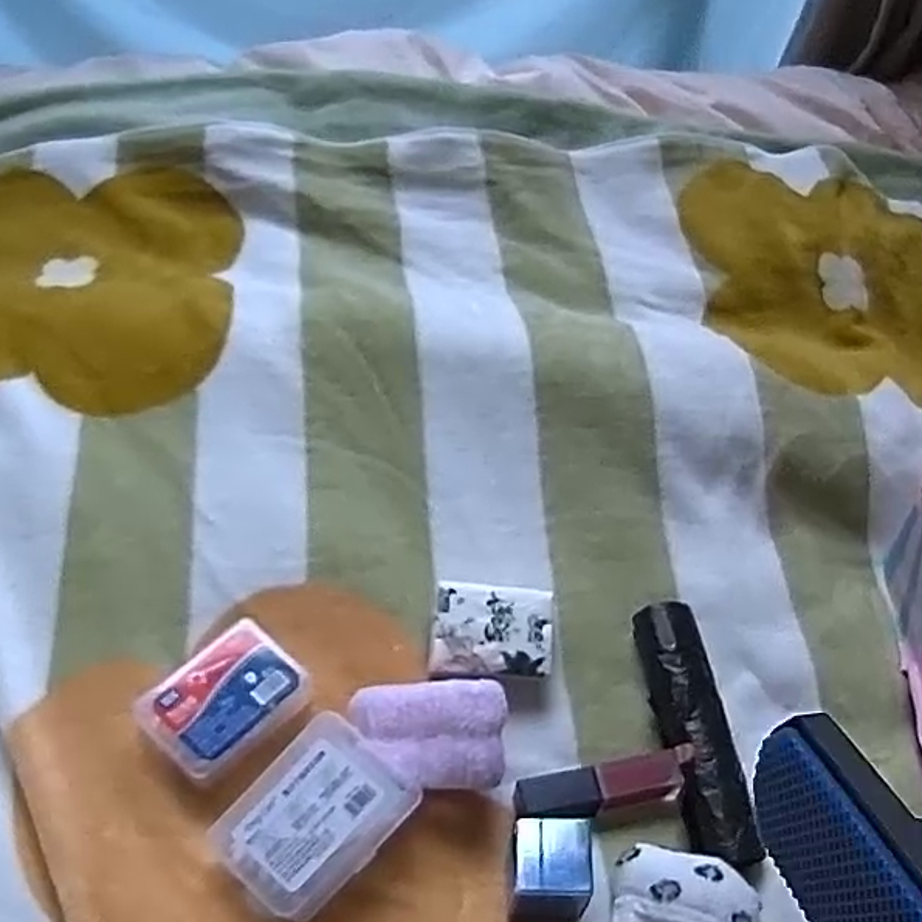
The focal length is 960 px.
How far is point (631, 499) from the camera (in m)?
0.54
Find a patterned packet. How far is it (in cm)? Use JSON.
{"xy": [491, 639], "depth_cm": 47.5}
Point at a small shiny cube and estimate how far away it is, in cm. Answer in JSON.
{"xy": [549, 866], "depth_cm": 38.5}
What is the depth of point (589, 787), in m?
0.43
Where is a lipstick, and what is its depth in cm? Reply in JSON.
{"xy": [603, 789], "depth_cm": 43.2}
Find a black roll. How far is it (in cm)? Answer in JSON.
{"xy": [693, 732], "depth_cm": 44.1}
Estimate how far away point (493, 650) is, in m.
0.47
